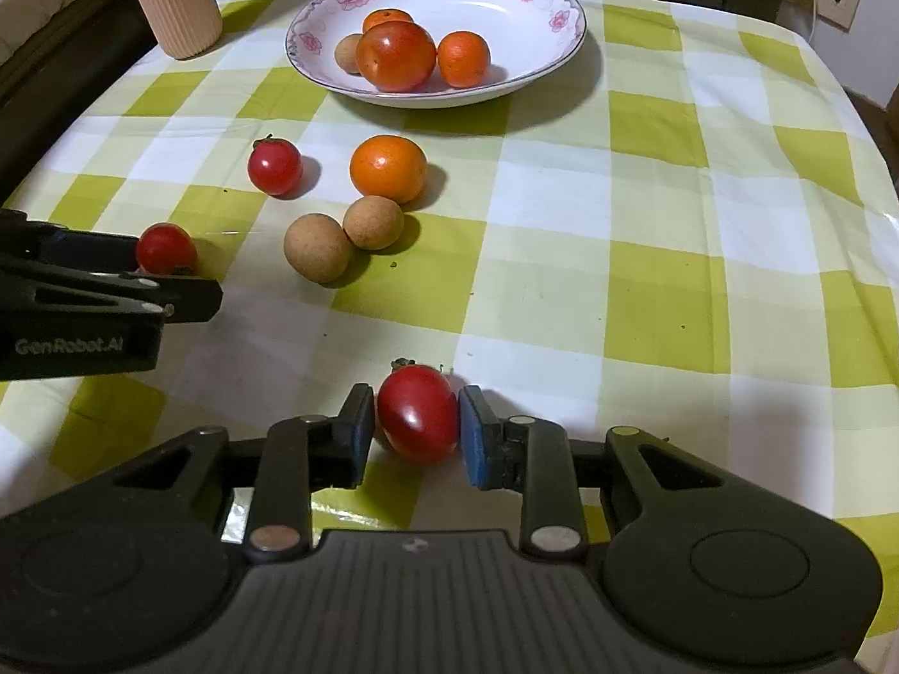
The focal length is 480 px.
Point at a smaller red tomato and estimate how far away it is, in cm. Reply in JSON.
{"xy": [276, 166], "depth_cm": 22.4}
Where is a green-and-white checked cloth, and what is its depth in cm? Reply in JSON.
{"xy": [664, 238], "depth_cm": 19.7}
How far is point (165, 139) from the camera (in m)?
0.277
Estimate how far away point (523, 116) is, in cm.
24.8
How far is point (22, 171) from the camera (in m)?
0.279
